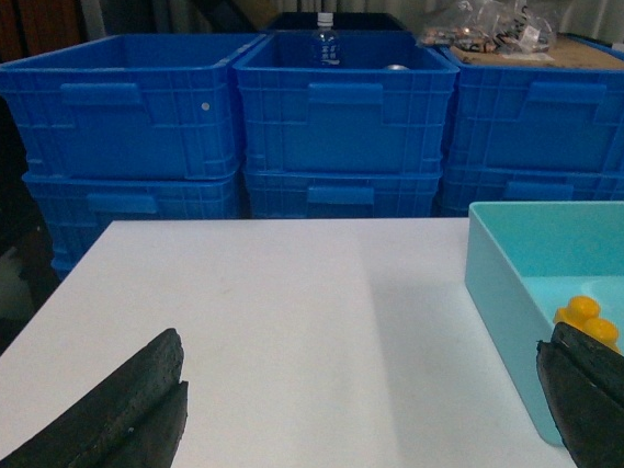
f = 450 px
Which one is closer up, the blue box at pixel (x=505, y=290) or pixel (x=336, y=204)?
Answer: the blue box at pixel (x=505, y=290)
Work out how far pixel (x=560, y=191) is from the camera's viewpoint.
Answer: 68.2 cm
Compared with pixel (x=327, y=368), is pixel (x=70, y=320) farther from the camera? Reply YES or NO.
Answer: YES
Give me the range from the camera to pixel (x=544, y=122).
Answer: 64.8 cm
